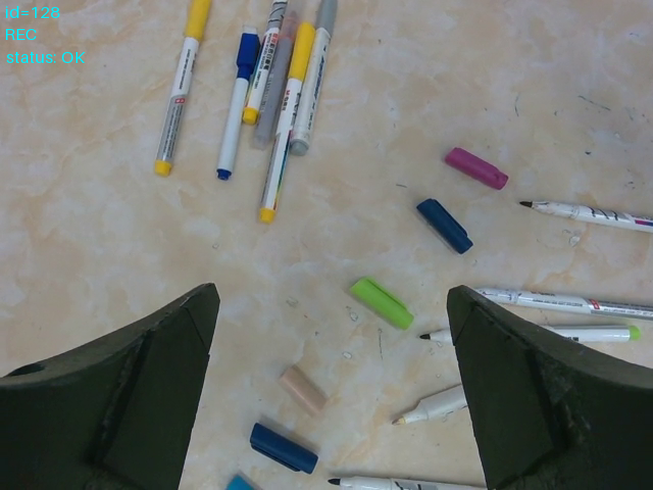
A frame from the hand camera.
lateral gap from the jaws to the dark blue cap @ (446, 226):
2.8 inches to the right
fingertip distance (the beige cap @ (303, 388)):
4.4 inches
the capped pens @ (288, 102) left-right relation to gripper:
left
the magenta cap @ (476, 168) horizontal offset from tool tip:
3.7 inches to the right
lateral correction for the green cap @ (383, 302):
1.2 inches to the right
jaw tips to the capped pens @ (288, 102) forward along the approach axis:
6.4 inches
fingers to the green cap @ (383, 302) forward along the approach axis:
2.0 inches
